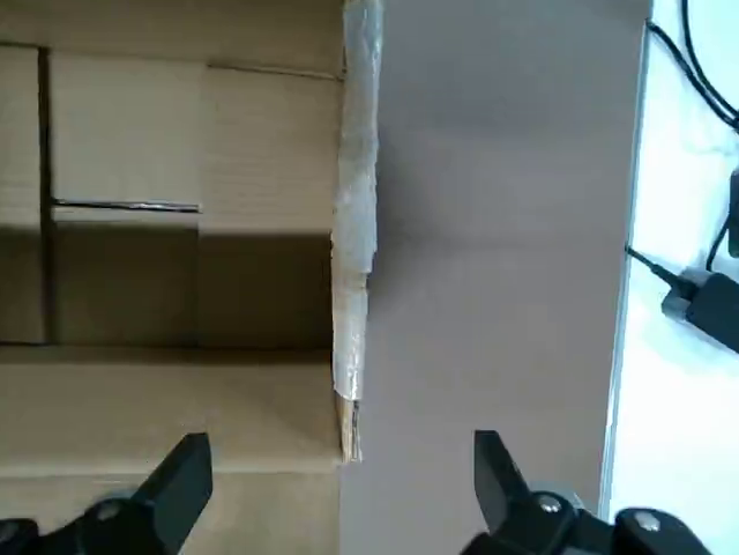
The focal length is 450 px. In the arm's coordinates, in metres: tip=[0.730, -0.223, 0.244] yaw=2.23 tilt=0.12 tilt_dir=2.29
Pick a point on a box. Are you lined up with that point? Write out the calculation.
Box: at (188, 147)
Going straight down, the gripper lands at: (340, 391)
Gap right in the image ≈ -0.106 m
Gap up in the image ≈ 0.137 m
Image right, in the arm's axes = (cos(yaw), sin(yaw)) = (cos(2.23), sin(2.23)) = (-0.612, 0.790)
Image up, in the arm's axes = (-sin(yaw), cos(yaw)) = (-0.790, -0.612)
Move = gap right * image right + gap up * image up = -0.106 * (-0.612, 0.790) + 0.137 * (-0.790, -0.612) = (-0.043, -0.168) m
New position = tip + move = (0.730, -0.223) + (-0.043, -0.168) = (0.687, -0.391) m
Length of the move = sqrt((-0.043)^2 + (-0.168)^2) = 0.173 m
Lined up (within 0.02 m)? 0.173 >= 0.02, so no
